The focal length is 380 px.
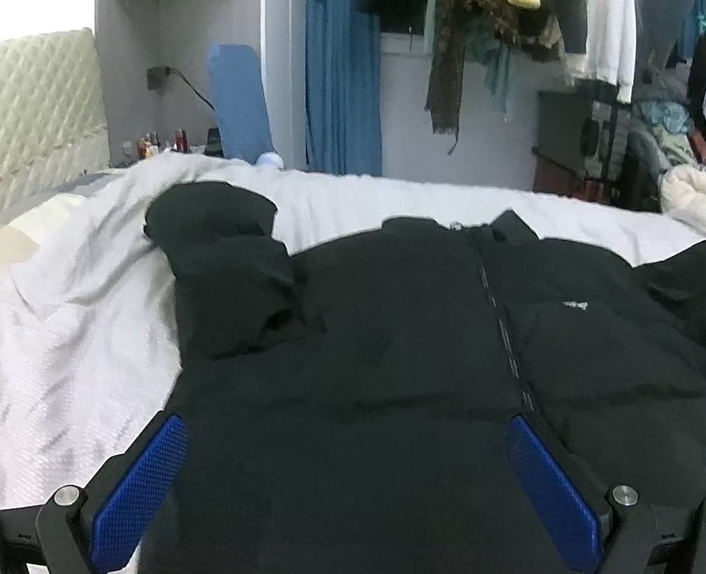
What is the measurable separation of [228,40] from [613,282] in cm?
140.6

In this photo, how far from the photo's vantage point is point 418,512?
20.0cm

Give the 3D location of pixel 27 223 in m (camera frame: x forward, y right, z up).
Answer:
(0.496, -0.581, 0.122)

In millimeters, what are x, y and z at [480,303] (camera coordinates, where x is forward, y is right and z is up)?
(395, 137, -17)

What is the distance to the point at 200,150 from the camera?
127.7 cm

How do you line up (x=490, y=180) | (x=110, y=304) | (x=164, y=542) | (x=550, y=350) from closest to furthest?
(x=164, y=542), (x=550, y=350), (x=110, y=304), (x=490, y=180)

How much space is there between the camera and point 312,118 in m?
2.00

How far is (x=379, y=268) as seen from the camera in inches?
17.20

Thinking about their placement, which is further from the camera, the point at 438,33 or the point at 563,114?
the point at 563,114

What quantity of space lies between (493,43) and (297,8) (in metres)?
0.92

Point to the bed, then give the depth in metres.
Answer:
[43, 356], 0.302 metres

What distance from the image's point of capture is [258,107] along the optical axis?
117.3 cm

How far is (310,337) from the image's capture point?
348 millimetres

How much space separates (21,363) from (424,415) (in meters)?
0.40

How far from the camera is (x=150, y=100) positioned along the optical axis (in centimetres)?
119.8

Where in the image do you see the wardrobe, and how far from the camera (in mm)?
(192,40), 1143 mm

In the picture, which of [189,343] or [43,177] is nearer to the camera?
[189,343]

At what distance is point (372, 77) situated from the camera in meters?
1.90

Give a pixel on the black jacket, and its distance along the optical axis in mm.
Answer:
[416, 381], 297 mm

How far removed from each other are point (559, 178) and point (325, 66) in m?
1.42
